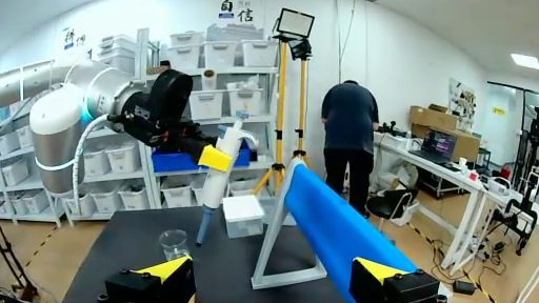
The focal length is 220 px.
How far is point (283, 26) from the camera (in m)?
1.348
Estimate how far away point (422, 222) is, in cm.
201.0
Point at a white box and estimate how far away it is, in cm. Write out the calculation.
Position in the image: (242, 210)
Edge pixels: (225, 218), (264, 213)
Size in pixels = √((264 - 225)² + (218 - 213)²) = 39 px
Physical size ≈ 10.5 cm
Distance = focal length × physical size / size in pixels = 220 × 10.5 / 39 = 59.2 cm
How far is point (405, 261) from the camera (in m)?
0.132
